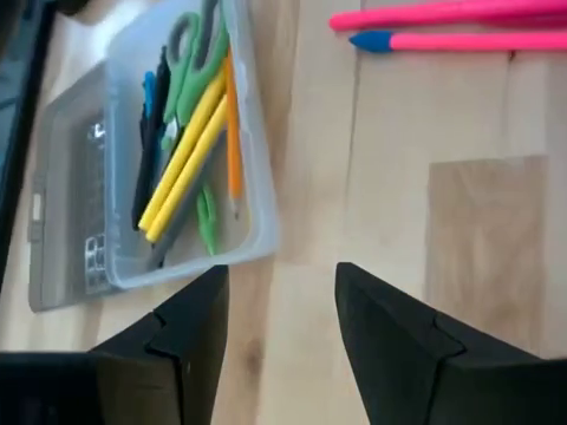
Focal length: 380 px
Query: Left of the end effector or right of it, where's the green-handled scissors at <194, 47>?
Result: Left.
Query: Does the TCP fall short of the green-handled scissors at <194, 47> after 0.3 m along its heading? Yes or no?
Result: No.
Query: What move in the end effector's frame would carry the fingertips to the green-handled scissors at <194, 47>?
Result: 0.051 m to the left, then 0.076 m up, then 0.203 m forward.
